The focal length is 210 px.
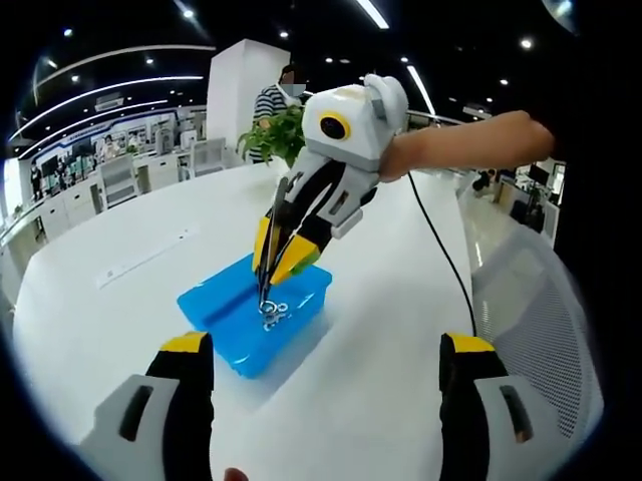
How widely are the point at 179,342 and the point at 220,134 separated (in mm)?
3533

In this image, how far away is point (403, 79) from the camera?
347.3 centimetres

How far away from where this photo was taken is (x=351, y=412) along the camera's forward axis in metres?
0.160

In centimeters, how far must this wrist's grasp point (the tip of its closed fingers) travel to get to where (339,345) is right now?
13.9

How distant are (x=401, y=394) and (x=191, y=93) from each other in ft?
19.144

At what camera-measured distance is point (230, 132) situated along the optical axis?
2622 millimetres

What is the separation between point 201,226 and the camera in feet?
1.518

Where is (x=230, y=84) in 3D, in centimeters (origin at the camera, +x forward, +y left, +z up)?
(228.5, 142.4, 234.4)

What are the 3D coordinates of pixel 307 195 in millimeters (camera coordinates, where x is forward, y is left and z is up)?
(198, 17, 43)

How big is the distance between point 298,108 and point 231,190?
396mm

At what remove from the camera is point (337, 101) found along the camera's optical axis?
135 mm

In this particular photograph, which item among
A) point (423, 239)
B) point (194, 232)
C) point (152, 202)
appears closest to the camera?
point (194, 232)

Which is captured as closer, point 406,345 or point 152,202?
point 406,345

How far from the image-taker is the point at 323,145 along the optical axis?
0.178 metres

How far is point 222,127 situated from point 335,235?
11.270ft

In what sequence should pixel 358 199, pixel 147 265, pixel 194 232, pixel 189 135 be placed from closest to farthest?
pixel 358 199
pixel 147 265
pixel 194 232
pixel 189 135

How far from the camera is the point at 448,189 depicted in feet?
3.732

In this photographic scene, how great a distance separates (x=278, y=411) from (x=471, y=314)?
31.7cm

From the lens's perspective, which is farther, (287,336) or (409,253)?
(409,253)

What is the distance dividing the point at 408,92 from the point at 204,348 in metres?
5.832

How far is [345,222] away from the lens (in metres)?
0.175

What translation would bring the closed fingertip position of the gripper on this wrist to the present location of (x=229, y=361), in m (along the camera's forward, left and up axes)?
(0.036, 0.089, -0.047)

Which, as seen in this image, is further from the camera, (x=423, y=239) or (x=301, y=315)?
(x=423, y=239)

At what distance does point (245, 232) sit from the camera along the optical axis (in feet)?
1.489

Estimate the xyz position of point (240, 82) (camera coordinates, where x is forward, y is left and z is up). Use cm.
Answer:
(223.5, 122.8, 228.8)

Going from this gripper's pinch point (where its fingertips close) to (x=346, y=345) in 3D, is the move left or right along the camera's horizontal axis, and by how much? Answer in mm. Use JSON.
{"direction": "right", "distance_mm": 22}

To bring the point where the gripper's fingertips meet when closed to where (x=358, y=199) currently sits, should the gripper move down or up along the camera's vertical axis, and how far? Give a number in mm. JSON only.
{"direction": "up", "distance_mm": 94}
